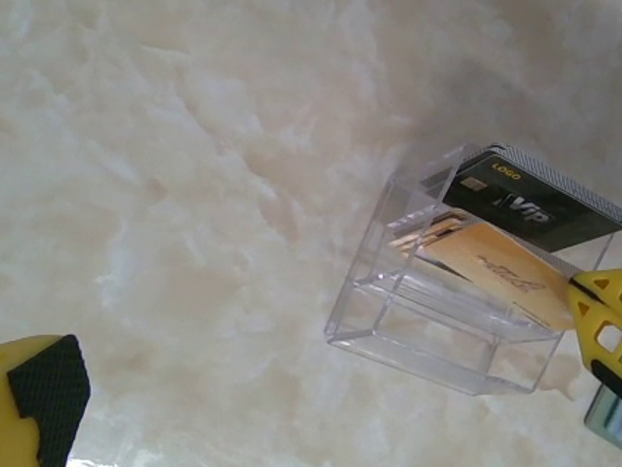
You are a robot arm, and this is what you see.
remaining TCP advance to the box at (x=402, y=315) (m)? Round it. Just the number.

0.18

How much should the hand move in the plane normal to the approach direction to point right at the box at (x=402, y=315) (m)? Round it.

right 0.02 and down 0.15

